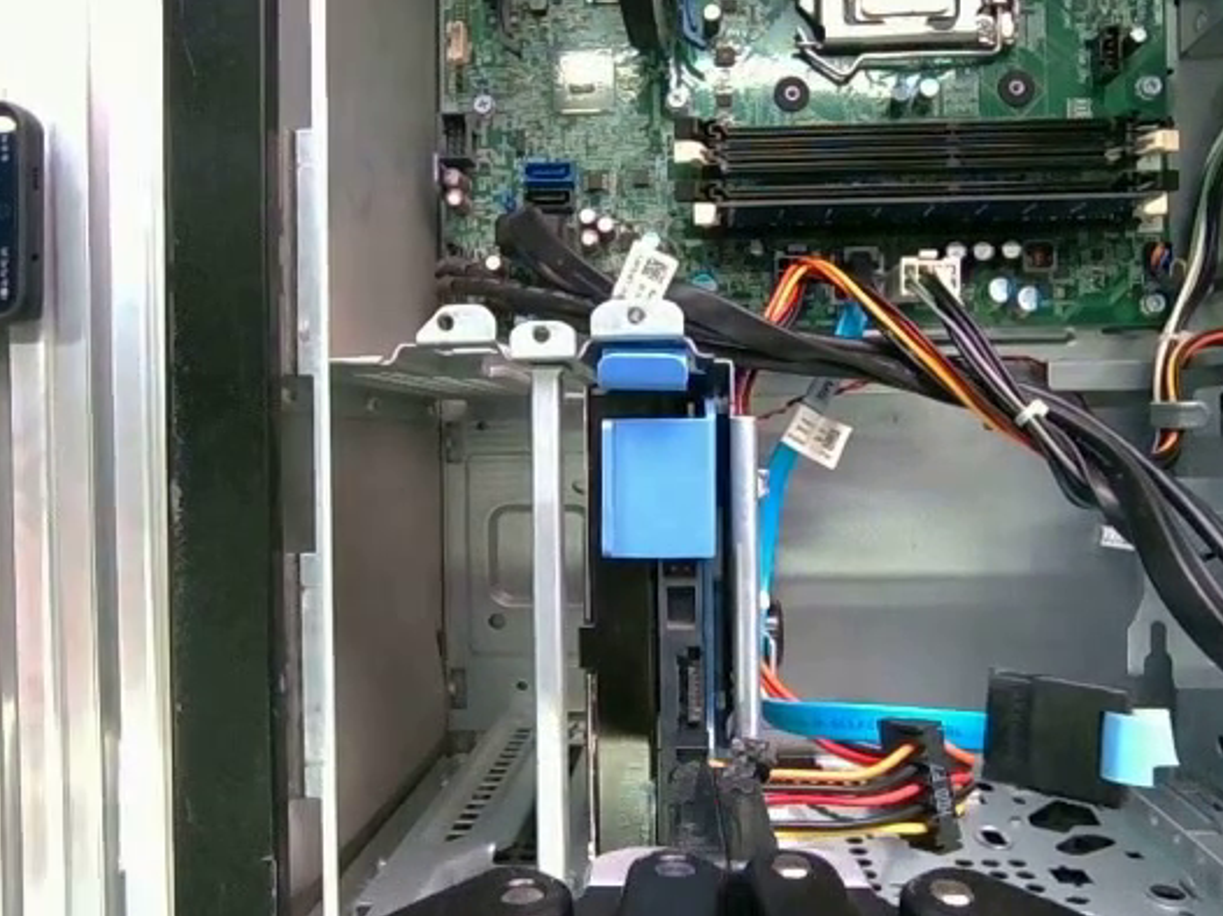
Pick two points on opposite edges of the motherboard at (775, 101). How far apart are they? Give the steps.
True span ≈ 24.4 cm
Opposite edges: (442, 101), (1168, 101)
Apparent span = 1168 - 442 = 726 px
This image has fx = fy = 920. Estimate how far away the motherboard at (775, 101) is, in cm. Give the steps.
Distance from the camera = focal length · true span / apparent span = 920 · 24.4 / 726 = 30.9 cm
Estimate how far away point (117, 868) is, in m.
0.343
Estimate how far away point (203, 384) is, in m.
0.158
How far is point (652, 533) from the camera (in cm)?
17.1
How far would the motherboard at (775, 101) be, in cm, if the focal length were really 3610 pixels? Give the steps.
Distance from the camera = focal length · true span / apparent span = 3610 · 24.4 / 726 = 121.3 cm
